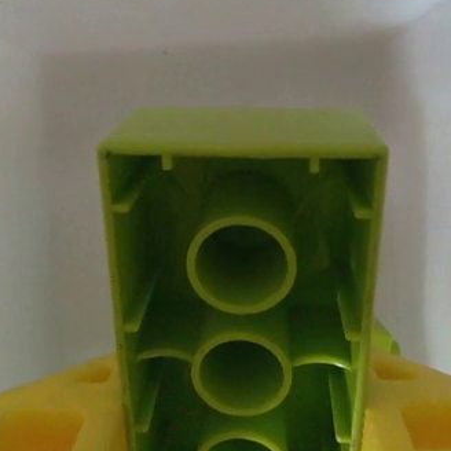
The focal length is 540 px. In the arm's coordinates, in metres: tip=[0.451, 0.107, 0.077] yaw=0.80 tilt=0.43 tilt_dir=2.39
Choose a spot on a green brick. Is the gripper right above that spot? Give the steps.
Green brick: at (242, 249)
Going straight down, the gripper lands at: (234, 376)
Error right in the image: about 0.002 m
Error up in the image: about 0.024 m
Image right, in the arm's axes = (cos(yaw), sin(yaw)) = (cos(0.80), sin(0.80)) = (0.697, 0.717)
Image up, in the arm's axes = (-sin(yaw), cos(yaw)) = (-0.717, 0.697)
Move = error right * image right + error up * image up = 0.002 * (0.697, 0.717) + 0.024 * (-0.717, 0.697) = (-0.016, 0.018) m
Goal = tip + move = (0.451, 0.107) + (-0.016, 0.018) = (0.435, 0.125) m
Length of the move = sqrt((-0.016)^2 + 0.018^2) = 0.024 m
Lined up (within 0.02 m)? 0.024 >= 0.02, so no
